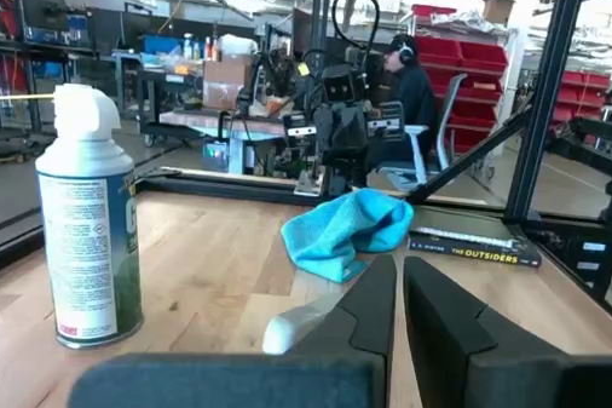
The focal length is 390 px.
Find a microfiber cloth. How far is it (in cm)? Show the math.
Location: (361, 223)
Edges: (294, 262), (408, 204)
Size in pixels = √((408 − 294)² + (262 − 204)²) = 128 px
Actual size ≈ 18.7 cm
Distance from the camera = focal length × actual size / size in pixels = 390 × 18.7 / 128 = 57.0 cm
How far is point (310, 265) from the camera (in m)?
0.509
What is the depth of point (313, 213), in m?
0.571
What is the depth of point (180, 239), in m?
0.544
